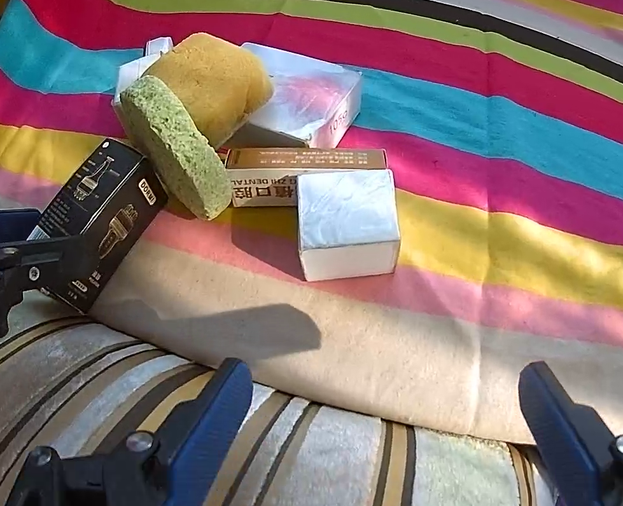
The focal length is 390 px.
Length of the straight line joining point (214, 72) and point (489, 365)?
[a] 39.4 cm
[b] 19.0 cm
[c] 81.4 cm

[b] 19.0 cm

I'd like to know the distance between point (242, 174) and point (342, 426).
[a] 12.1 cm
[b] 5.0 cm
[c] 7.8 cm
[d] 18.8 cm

[a] 12.1 cm

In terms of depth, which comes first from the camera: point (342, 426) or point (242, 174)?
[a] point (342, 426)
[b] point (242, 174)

[a] point (342, 426)

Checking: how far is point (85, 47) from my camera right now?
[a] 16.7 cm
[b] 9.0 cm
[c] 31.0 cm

[c] 31.0 cm

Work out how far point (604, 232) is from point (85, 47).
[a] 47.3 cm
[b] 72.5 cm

[a] 47.3 cm

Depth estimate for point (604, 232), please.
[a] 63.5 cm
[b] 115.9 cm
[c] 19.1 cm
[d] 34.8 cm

[c] 19.1 cm

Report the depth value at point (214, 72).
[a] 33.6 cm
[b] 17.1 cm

[b] 17.1 cm

